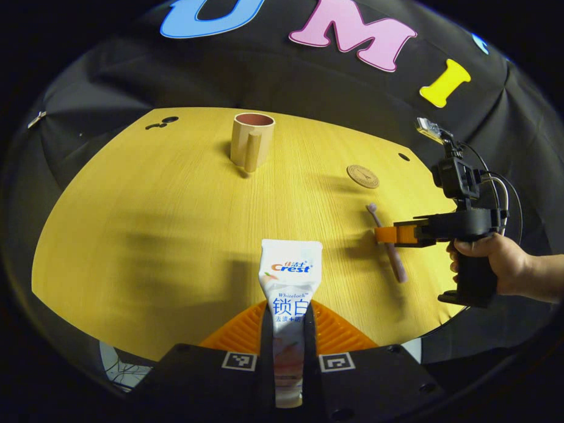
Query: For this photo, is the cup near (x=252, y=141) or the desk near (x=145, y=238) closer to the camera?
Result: the desk
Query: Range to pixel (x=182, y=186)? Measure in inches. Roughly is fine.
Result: 12 inches
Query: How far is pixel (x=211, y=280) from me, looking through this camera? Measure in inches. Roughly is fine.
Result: 8 inches
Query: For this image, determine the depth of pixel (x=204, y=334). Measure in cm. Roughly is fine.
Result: 16 centimetres
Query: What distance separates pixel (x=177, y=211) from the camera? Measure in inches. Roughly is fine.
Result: 10 inches
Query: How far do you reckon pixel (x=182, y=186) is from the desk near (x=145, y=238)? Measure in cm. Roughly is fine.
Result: 12 centimetres
